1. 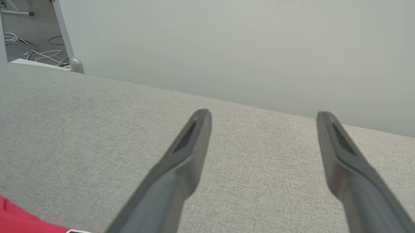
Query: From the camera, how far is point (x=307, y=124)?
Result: The camera is 0.431 meters from point (x=307, y=124).
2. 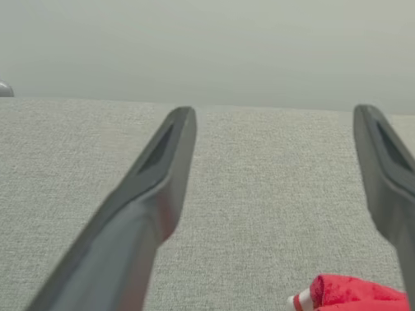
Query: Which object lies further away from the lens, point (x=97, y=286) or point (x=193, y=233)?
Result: Point (x=193, y=233) is farther.
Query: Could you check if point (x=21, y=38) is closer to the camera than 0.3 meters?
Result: No.
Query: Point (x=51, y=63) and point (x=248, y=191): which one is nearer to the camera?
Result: Point (x=248, y=191) is closer to the camera.
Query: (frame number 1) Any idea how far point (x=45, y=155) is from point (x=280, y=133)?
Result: I'd say 0.316 meters.
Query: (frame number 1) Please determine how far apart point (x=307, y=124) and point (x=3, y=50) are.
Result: About 1.415 meters.
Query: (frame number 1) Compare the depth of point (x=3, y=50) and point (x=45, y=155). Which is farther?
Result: My answer is point (x=3, y=50).
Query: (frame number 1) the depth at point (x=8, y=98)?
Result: That's 0.495 meters.
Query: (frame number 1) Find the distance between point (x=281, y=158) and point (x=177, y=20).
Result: 0.471 meters or so.
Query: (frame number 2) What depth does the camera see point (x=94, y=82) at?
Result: 0.742 meters, roughly.
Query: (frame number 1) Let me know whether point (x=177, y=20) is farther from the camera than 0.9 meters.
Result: No.
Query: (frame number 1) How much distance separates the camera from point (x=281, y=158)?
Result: 0.355 meters, roughly.
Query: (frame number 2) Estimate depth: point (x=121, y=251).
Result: Somewhere near 0.074 meters.
